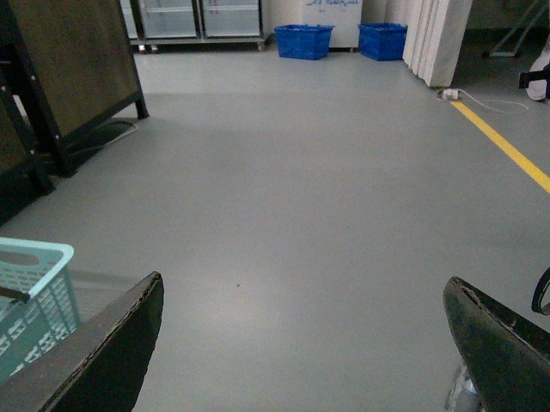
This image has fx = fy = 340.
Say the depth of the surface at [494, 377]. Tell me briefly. That's 3.1 inches.
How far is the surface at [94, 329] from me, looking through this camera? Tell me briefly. That's 2.9 inches.
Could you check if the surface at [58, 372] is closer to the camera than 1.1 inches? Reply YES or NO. NO
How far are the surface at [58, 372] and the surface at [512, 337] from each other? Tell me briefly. ~3.6 inches
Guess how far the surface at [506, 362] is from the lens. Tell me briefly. Approximately 3.0 inches.
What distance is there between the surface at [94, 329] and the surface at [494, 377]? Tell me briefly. Best guess: 3.6 inches.
